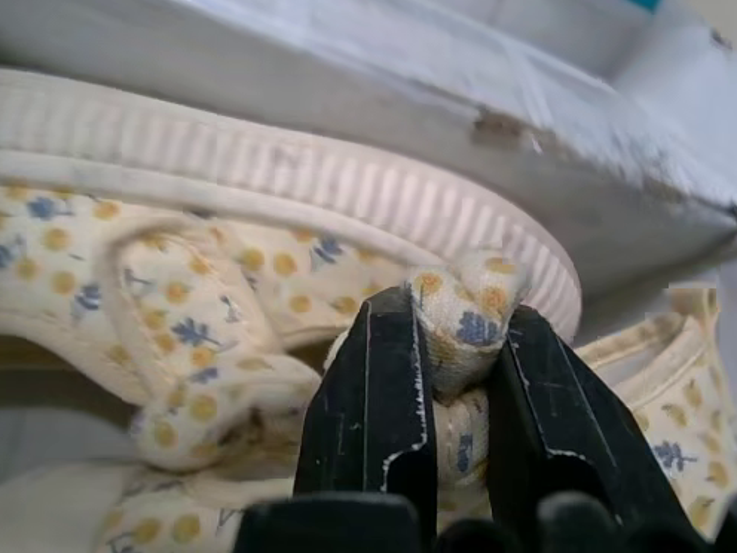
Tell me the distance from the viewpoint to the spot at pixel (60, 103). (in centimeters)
That's 12.5 centimeters.
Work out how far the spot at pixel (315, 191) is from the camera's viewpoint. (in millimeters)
Around 130 millimeters.
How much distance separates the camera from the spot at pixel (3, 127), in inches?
About 4.8 inches from the camera.
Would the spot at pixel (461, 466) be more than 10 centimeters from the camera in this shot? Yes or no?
no
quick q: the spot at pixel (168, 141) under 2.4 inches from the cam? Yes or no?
no
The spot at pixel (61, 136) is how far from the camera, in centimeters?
Depth: 12.4 centimeters.
